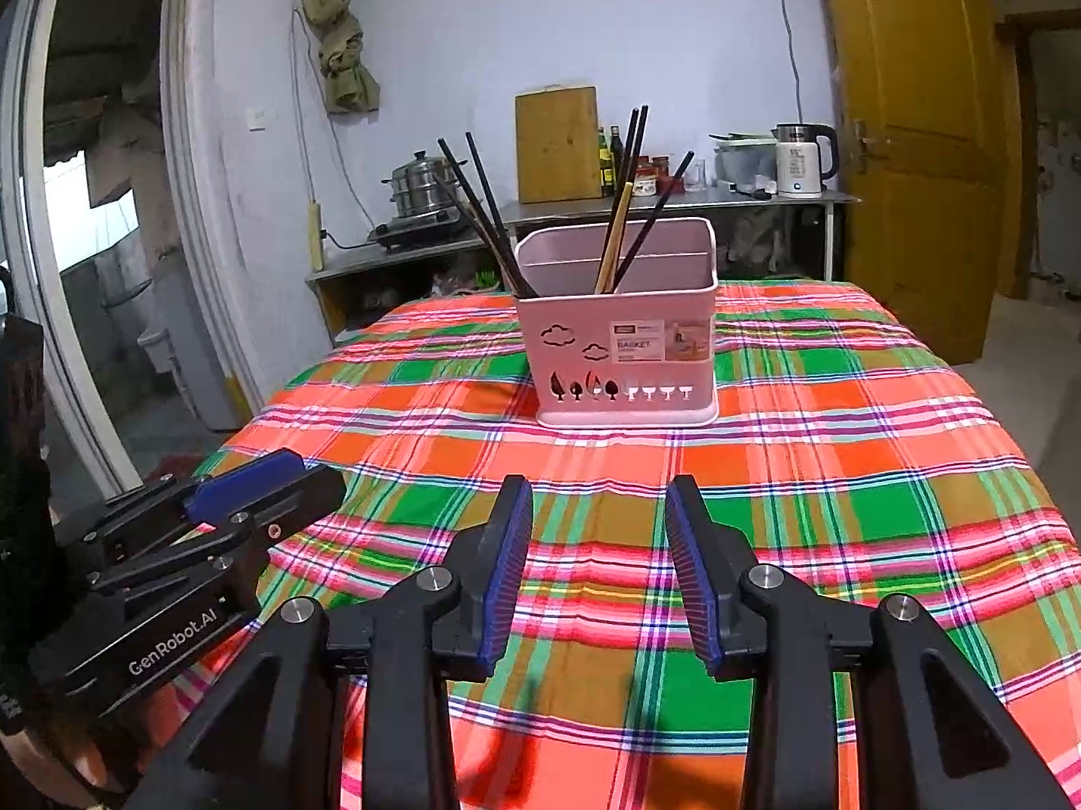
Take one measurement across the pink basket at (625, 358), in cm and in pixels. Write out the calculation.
Real size ≈ 13.8 cm
Opposite edges: (521, 325), (714, 321)
Apparent size = sqrt((714 - 521)^2 + (325 - 321)^2) = 193 px
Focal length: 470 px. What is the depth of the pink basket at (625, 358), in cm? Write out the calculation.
Depth = focal length * real size / apparent size = 470 * 13.8 / 193 = 33.6 cm
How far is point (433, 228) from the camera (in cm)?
135.5
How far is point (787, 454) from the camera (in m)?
0.298
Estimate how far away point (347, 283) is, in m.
1.523
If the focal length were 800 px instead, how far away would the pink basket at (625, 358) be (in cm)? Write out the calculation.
Depth = focal length * real size / apparent size = 800 * 13.8 / 193 = 57.2 cm
